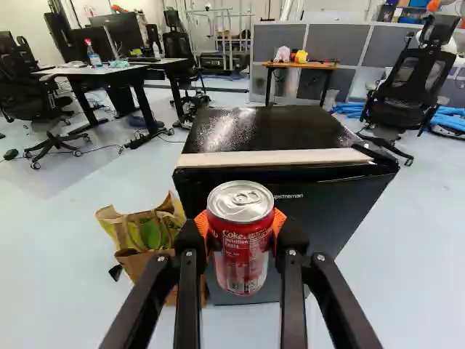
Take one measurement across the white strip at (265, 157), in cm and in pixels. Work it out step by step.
Physical size: about 42.1 cm
Endpoints: (178, 160), (365, 155)
Apparent size = sqrt((365 - 178)^2 + (160 - 155)^2) = 187 px
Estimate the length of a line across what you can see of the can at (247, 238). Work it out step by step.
Physical size: about 4.7 cm
Endpoints: (214, 238), (269, 238)
Apparent size = 269 - 214 = 55 px
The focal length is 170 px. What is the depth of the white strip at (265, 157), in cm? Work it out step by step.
Distance = focal length * physical size / apparent size = 170 * 42.1 / 187 = 38.3 cm
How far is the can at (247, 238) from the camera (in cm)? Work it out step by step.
Distance = focal length * physical size / apparent size = 170 * 4.7 / 55 = 14.5 cm
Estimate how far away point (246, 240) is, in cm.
13.9
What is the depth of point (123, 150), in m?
2.035
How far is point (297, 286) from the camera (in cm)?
10.3
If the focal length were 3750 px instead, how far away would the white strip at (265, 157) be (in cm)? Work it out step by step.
Distance = focal length * physical size / apparent size = 3750 * 42.1 / 187 = 844.3 cm
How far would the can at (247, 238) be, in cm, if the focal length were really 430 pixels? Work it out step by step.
Distance = focal length * physical size / apparent size = 430 * 4.7 / 55 = 36.7 cm
